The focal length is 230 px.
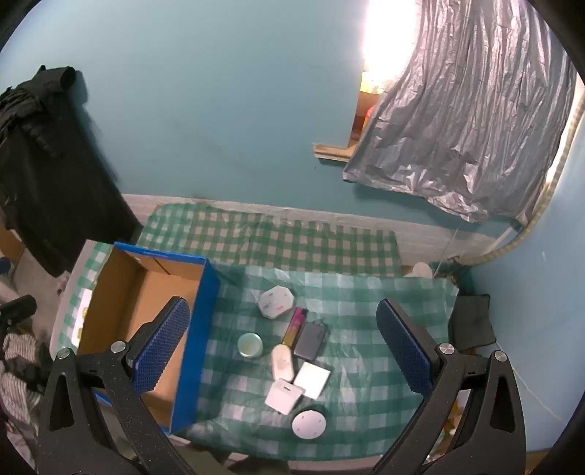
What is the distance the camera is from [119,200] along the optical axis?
100.4 cm

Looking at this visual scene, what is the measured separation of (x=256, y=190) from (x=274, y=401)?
2.459ft

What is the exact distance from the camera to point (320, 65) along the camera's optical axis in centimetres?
45.5

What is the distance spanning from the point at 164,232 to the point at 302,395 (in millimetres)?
903

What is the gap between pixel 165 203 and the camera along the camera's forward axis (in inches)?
40.37

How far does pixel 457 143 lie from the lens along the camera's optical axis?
48.0 centimetres

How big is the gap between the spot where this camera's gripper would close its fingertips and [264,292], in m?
0.31

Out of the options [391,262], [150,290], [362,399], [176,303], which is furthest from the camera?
[391,262]

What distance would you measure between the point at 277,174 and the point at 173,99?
46.3 centimetres

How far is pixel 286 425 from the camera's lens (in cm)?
29.7

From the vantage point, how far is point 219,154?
2.468ft

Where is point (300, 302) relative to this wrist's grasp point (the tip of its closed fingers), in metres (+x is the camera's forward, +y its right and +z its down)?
(0.308, 0.033, 0.097)

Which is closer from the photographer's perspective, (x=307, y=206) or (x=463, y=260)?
(x=307, y=206)

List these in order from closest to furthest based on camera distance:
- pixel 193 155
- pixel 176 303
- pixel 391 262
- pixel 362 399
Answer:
1. pixel 176 303
2. pixel 362 399
3. pixel 193 155
4. pixel 391 262

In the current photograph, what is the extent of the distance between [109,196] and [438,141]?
1438 millimetres

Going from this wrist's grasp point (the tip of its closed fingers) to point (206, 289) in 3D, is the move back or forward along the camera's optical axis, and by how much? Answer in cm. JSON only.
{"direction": "forward", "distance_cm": 24.1}

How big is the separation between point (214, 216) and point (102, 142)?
2.204 feet

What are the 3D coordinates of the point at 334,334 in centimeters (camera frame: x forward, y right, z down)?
(39.9, 10.0, 19.1)

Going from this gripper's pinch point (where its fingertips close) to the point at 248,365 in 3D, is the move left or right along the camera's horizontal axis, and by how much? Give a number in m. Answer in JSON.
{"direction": "left", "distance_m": 0.065}

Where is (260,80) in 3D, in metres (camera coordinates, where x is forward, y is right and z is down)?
(0.512, -0.061, -0.428)

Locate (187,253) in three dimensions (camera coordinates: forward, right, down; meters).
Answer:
(0.901, -0.407, 0.072)

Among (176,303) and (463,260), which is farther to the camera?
(463,260)

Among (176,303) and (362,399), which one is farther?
(362,399)

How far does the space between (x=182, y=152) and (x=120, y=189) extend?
55.5 cm

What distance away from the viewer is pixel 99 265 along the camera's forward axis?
18.31 inches

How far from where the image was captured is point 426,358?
6.1cm

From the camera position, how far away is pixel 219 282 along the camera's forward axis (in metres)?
0.45
